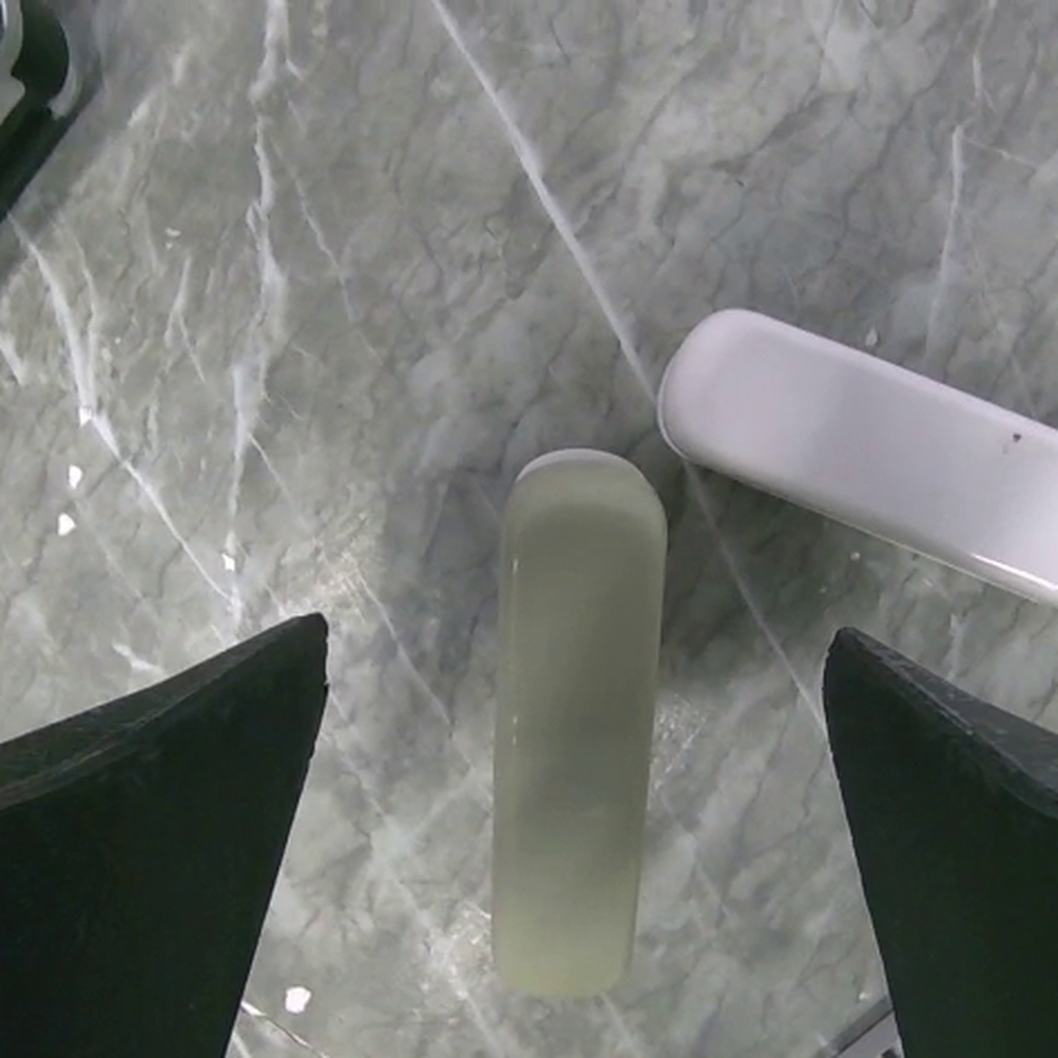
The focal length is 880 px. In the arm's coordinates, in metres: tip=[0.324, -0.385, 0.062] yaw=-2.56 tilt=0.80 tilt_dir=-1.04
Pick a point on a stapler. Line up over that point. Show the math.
Stapler: pixel (956, 472)
Going straight down, the gripper lands at: (571, 645)
Offset right in the image ~ 0.066 m
Offset up in the image ~ 0.031 m
Image right, in the arm's axes = (cos(yaw), sin(yaw)) = (cos(-2.56), sin(-2.56)) = (-0.836, -0.549)
Image up, in the arm's axes = (-sin(yaw), cos(yaw)) = (0.549, -0.836)
Move = offset right * image right + offset up * image up = 0.066 * (-0.836, -0.549) + 0.031 * (0.549, -0.836) = (-0.038, -0.062) m
Target = tip + move = (0.324, -0.385) + (-0.038, -0.062) = (0.286, -0.447) m
Length of the move = sqrt((-0.038)**2 + (-0.062)**2) = 0.073 m
Already lined up (within 0.02 m)? 0.073 >= 0.02, so no
